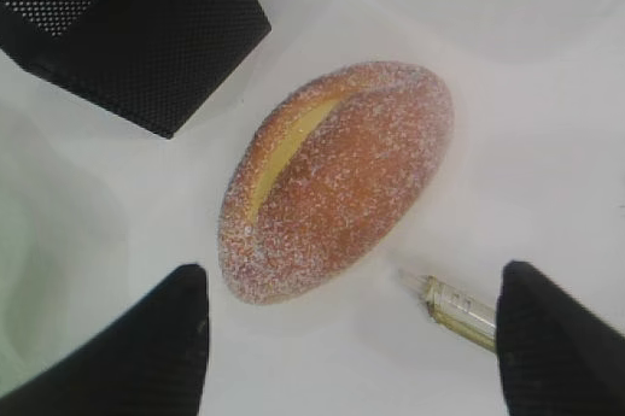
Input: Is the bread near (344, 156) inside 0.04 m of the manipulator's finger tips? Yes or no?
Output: no
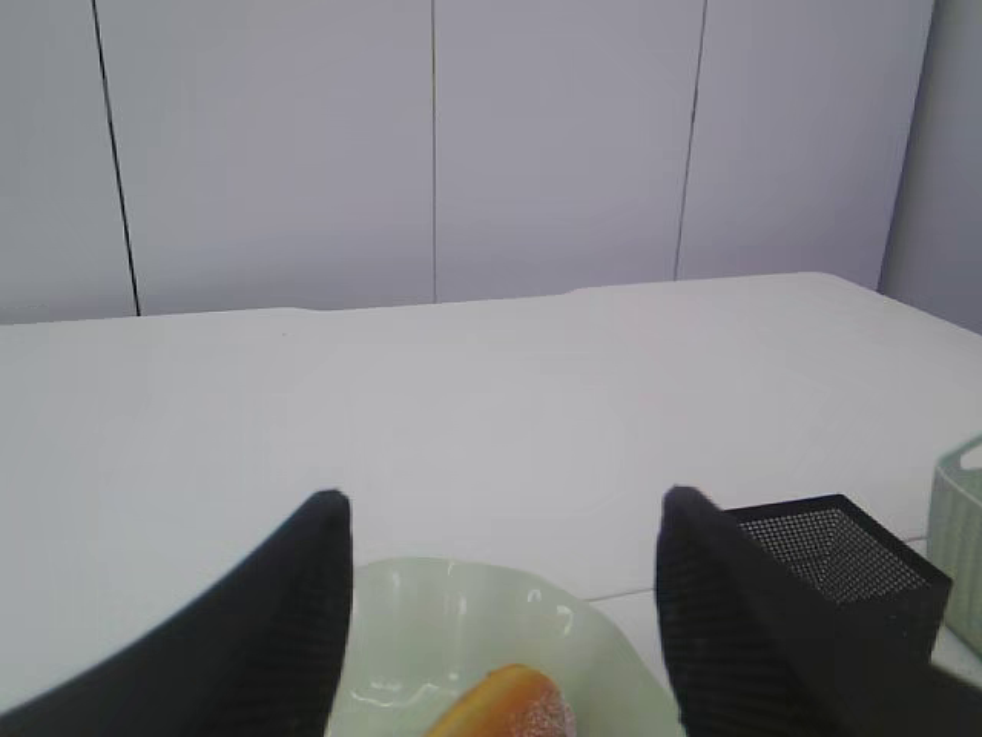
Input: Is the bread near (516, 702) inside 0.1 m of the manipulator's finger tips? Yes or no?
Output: no
